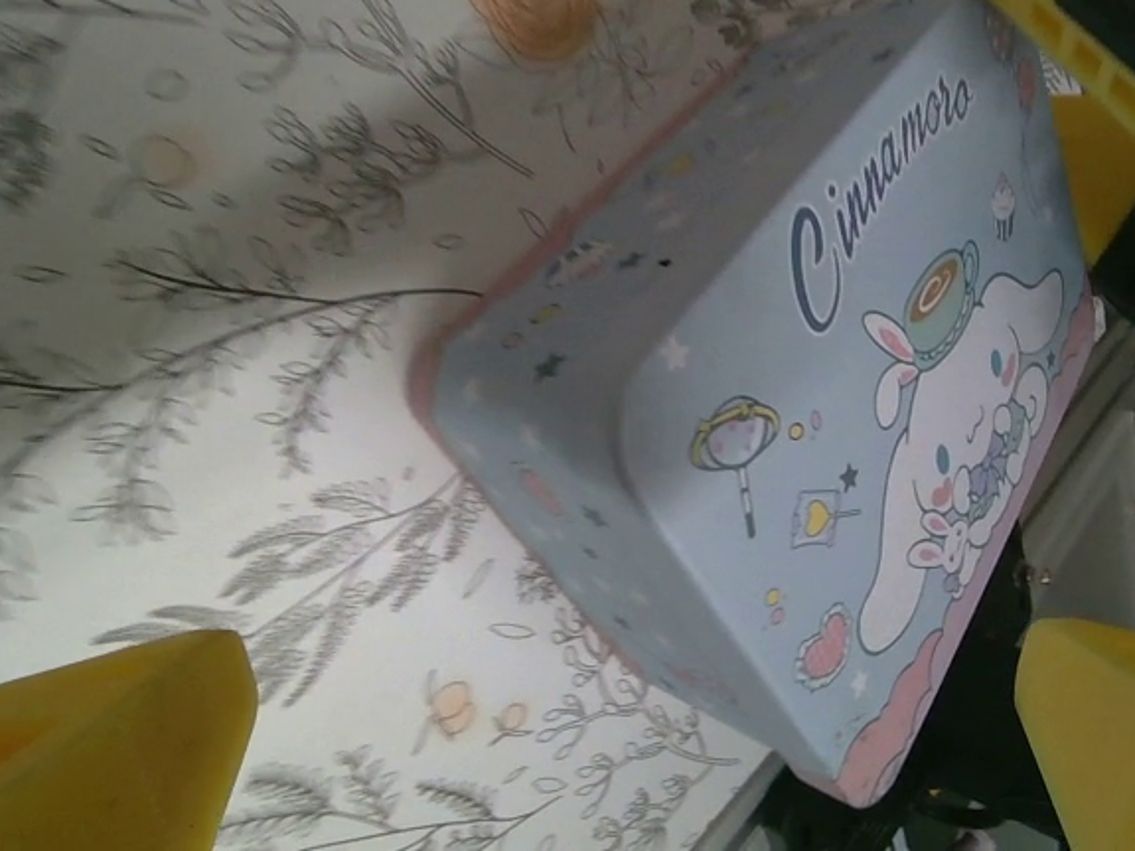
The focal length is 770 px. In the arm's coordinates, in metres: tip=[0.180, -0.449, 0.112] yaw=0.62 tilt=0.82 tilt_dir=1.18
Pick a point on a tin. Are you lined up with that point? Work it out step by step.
Tin: at (770, 399)
Going straight down, the gripper lands at: (336, 528)
Offset right in the picture ≈ 0.048 m
Offset up in the picture ≈ 0.029 m
Picture right, in the arm's axes = (cos(yaw), sin(yaw)) = (cos(0.62), sin(0.62)) = (0.814, 0.581)
Picture up, in the arm's axes = (-sin(yaw), cos(yaw)) = (-0.581, 0.814)
Move = offset right × picture right + offset up × picture up = 0.048 × (0.814, 0.581) + 0.029 × (-0.581, 0.814) = (0.022, 0.051) m
New position = tip + move = (0.180, -0.449) + (0.022, 0.051) = (0.202, -0.398) m
Distance to move = √(0.022² + 0.051²) = 0.056 m
Lined up (within 0.02 m)? 0.056 ≥ 0.02, so no
